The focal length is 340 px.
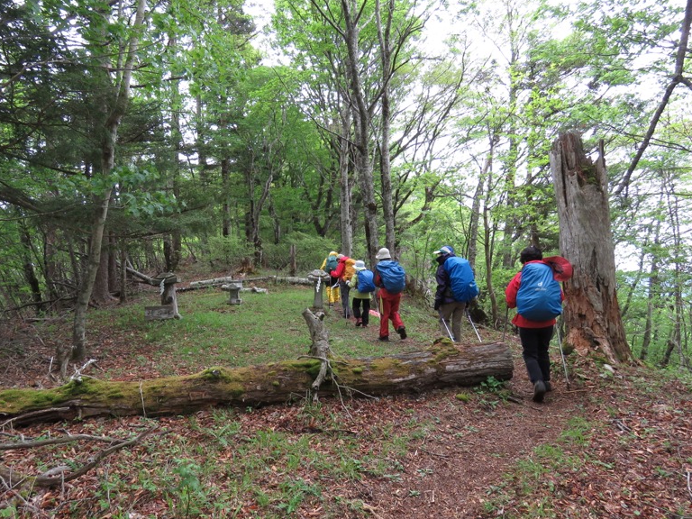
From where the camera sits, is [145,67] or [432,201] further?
[432,201]

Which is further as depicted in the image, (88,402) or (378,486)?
(88,402)

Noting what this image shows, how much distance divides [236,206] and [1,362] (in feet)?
50.7

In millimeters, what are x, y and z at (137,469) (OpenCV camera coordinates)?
(-1841, 1857, 2903)

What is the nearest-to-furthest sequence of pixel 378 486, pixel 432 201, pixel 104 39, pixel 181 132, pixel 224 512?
pixel 224 512
pixel 378 486
pixel 104 39
pixel 181 132
pixel 432 201

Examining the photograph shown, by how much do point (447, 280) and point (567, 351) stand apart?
2.24 metres

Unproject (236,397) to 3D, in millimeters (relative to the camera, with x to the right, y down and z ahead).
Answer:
(-1383, 1746, 4184)

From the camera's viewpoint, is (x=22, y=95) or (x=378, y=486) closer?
(x=378, y=486)

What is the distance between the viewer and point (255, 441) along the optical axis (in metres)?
3.50

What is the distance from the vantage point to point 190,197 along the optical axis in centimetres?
1319

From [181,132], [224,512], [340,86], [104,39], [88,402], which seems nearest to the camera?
[224,512]

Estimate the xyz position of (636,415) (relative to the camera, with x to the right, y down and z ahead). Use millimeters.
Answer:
(3281, 1769, 3822)

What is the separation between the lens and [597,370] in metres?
4.82

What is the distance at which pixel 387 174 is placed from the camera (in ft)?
36.3

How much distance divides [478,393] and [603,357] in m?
1.99

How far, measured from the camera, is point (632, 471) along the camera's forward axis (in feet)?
9.41

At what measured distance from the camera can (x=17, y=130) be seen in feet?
20.7

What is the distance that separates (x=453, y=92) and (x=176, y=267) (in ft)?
55.9

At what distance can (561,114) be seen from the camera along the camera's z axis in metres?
10.2

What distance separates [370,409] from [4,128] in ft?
30.6

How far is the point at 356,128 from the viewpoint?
13.0 m

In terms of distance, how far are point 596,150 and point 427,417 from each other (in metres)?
5.17

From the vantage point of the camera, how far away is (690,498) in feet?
8.01
